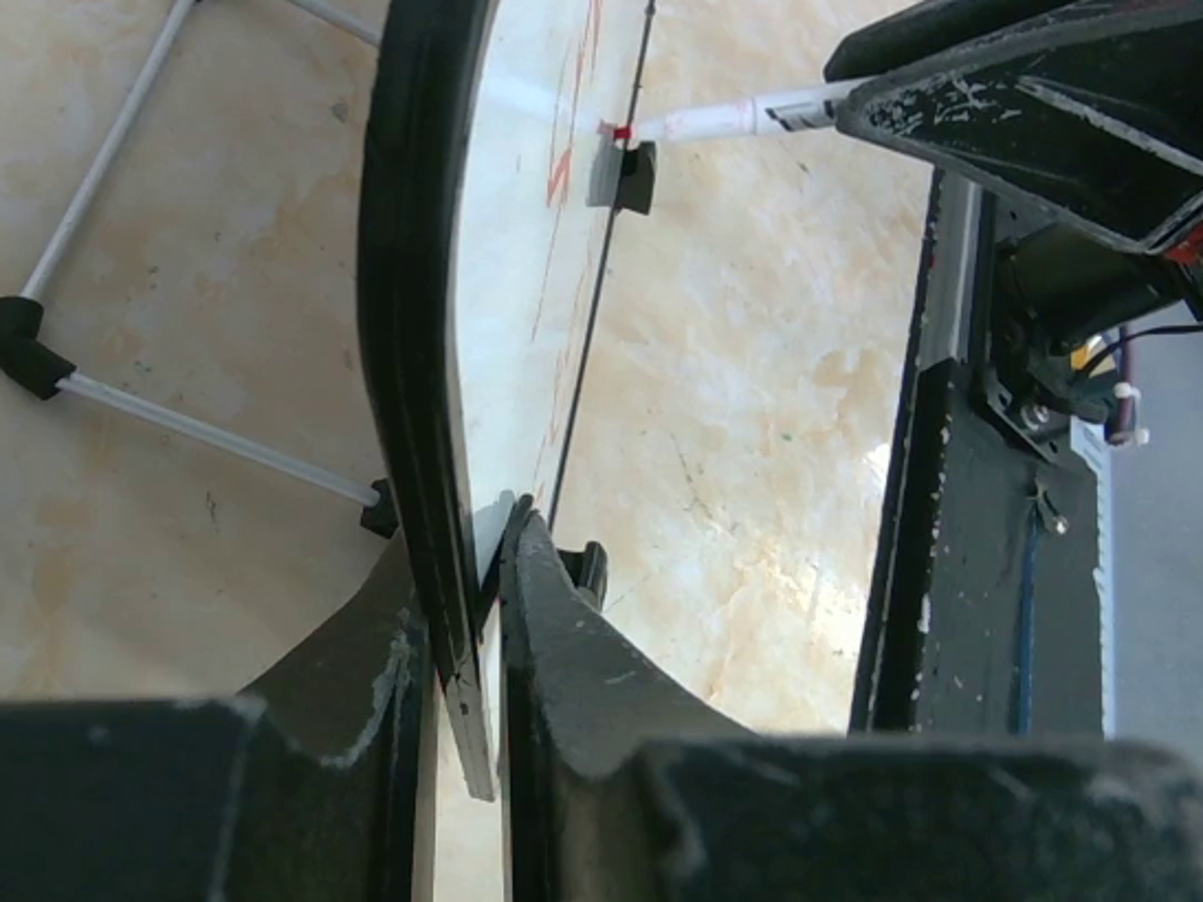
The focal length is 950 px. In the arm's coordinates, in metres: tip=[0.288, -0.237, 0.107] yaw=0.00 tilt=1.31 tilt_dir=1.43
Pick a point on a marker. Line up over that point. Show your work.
Marker: pixel (790, 108)
Going straight down, the gripper lands at: (271, 642)
Offset right in the picture ≈ 0.081 m
Offset up in the picture ≈ 0.112 m
Picture right, in the arm's axes = (cos(yaw), sin(yaw)) = (cos(0.00), sin(0.00)) = (1.000, 0.000)
Picture up, in the arm's axes = (-sin(yaw), cos(yaw)) = (0.000, 1.000)
Move = offset right · picture right + offset up · picture up = 0.081 · (1.000, 0.000) + 0.112 · (0.000, 1.000) = (0.081, 0.112) m
Goal = tip + move = (0.288, -0.237) + (0.081, 0.112) = (0.369, -0.125) m
Distance to move = √(0.081² + 0.112²) = 0.138 m
Already lined up (within 0.02 m)? 0.138 ≥ 0.02, so no
